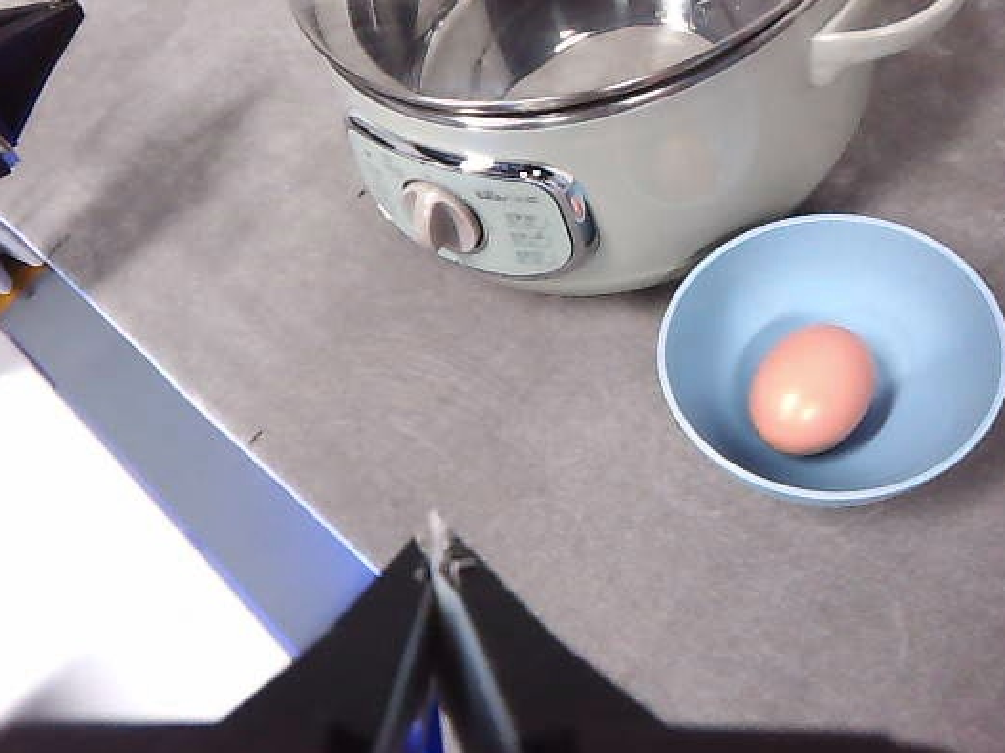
width of the egg? Answer: 55 mm.
Which lies at a shorter distance from the camera: the lid or the egg? Answer: The egg.
